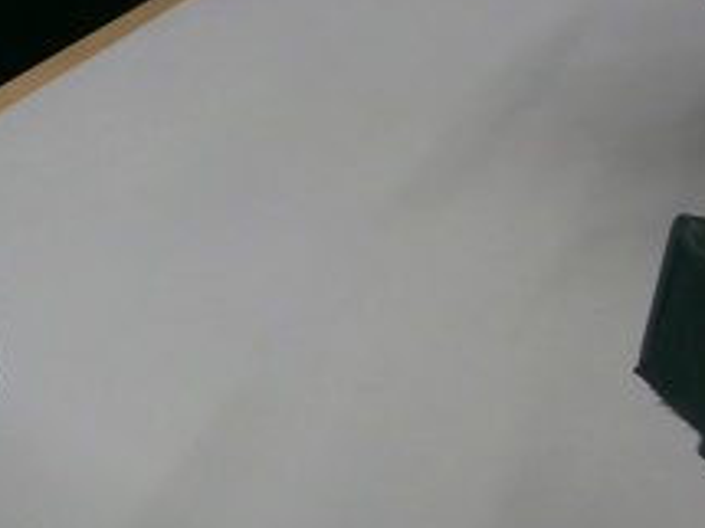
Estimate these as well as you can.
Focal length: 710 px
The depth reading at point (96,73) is 47.6 cm.
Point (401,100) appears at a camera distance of 37.6 cm.
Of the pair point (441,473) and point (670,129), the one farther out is point (670,129).
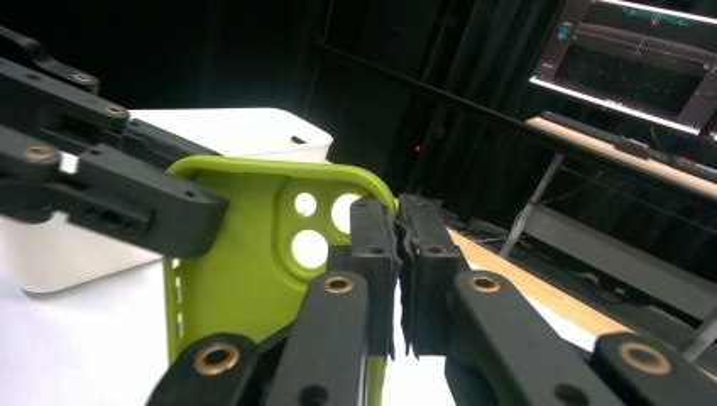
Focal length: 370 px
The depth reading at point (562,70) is 142.7 cm.
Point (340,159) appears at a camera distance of 174.9 cm.
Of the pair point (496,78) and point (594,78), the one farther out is point (496,78).
